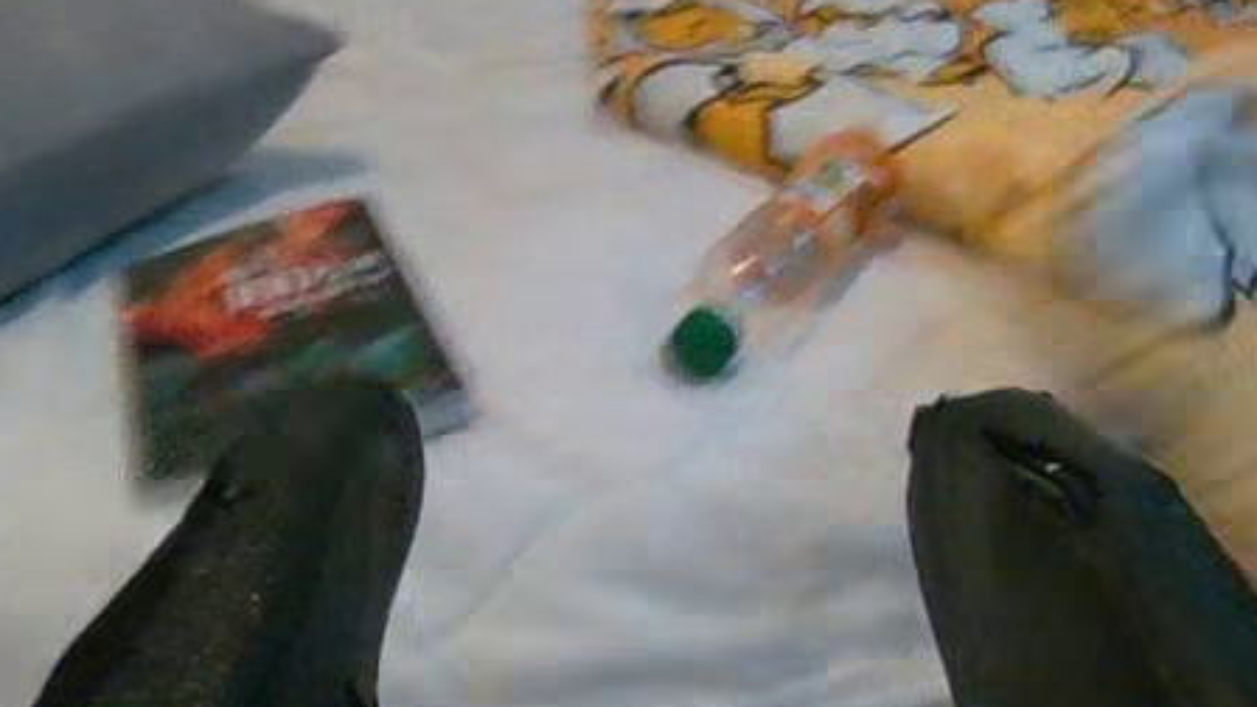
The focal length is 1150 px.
* **the bottle at pixel (787, 253) physical width:** 2.2in.
* **direct distance the bottle at pixel (787, 253)–the book at pixel (287, 301):** 9.5in.
* **the book at pixel (287, 301) range from camera:** 22.0in.
